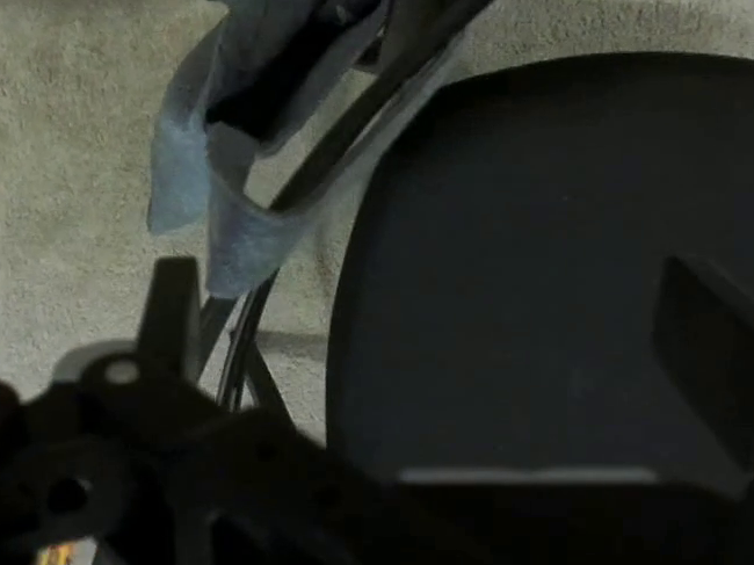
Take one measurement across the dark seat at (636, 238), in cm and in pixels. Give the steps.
Physical size ≈ 31.2 cm
Edges: (627, 464), (644, 54)
Size in pixels = √((644 − 627)² + (464 − 54)²) = 410 px
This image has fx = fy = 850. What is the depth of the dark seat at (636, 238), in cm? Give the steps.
Depth = focal length × physical size / size in pixels = 850 × 31.2 / 410 = 64.7 cm
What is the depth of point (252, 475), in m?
0.09
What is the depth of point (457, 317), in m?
0.64
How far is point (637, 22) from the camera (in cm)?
106.1
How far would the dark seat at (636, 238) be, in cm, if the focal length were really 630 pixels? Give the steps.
Depth = focal length × physical size / size in pixels = 630 × 31.2 / 410 = 47.9 cm
